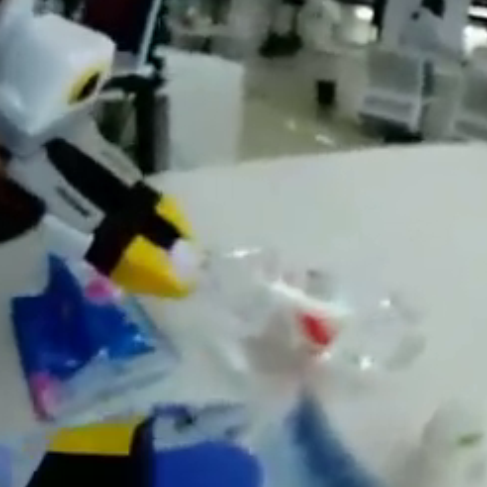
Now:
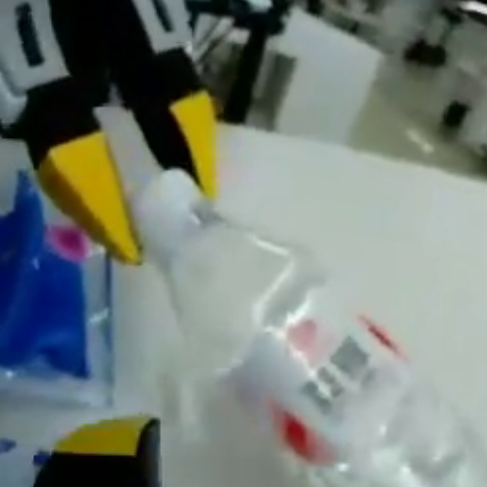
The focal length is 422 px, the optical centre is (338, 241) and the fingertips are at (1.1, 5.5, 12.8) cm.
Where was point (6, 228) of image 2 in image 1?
[52, 297]
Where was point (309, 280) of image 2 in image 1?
[275, 263]
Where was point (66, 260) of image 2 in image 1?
[98, 302]
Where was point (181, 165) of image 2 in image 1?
[176, 236]
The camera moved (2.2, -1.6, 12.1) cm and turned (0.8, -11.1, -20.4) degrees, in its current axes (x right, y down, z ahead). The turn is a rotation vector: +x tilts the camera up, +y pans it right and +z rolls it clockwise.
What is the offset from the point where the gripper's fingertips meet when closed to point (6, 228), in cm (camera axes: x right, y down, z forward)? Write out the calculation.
In image 1: (52, 297)
Lens distortion: too large to triangulate
Depth ≈ 18.7 cm
Right of the camera ≈ -19.1 cm
Down from the camera ≈ -0.7 cm
From the fingertips = (right, down, depth) − fingertips = (-19.1, -0.7, 18.7) − (1.1, 5.5, 12.8) = (-20.2, -6.2, 5.9) cm
Between the fingers? no
